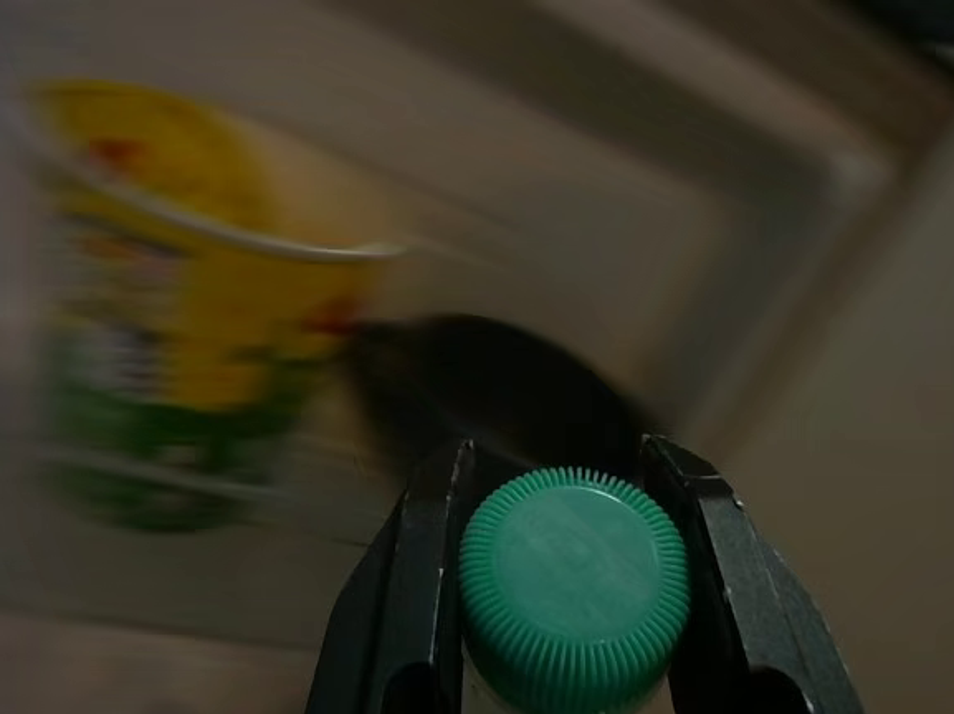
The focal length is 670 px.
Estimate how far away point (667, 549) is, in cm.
8.0
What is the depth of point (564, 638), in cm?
7.1
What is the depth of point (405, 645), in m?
0.068
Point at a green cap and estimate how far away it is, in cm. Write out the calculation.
Position in the image: (576, 590)
Edges: (463, 608), (689, 587)
Span in pixels = sqrt((689 - 463)^2 + (608 - 587)^2) = 227 px
Actual span ≈ 2.7 cm
Depth = focal length * actual span / span in pixels = 670 * 2.7 / 227 = 8.0 cm
